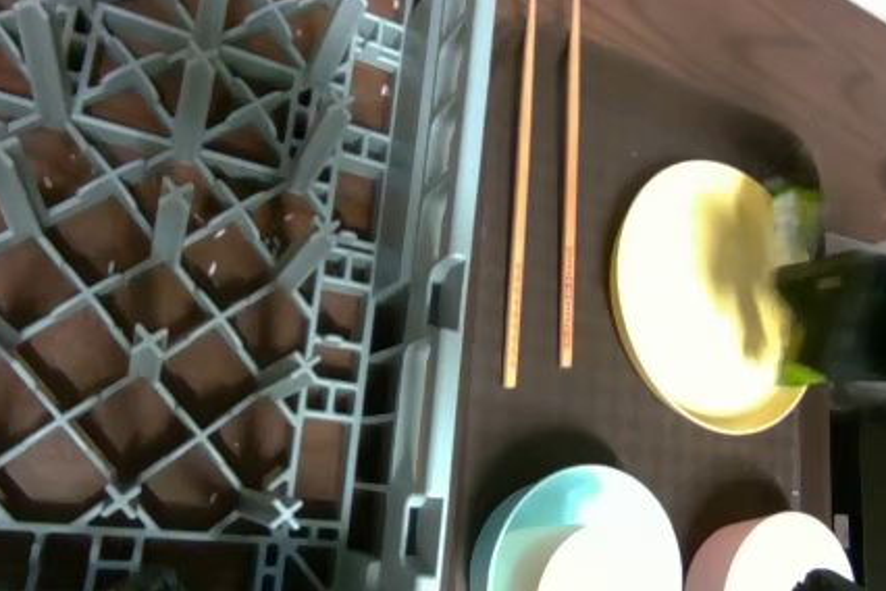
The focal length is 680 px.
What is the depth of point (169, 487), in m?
0.300
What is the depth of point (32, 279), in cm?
28.6
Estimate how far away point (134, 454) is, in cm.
29.7
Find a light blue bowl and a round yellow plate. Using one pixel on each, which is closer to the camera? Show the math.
Light blue bowl: at (587, 494), depth ≈ 35.0 cm
Round yellow plate: at (697, 309), depth ≈ 46.5 cm
Compare the depths: 35.0 < 46.5
Closer: light blue bowl
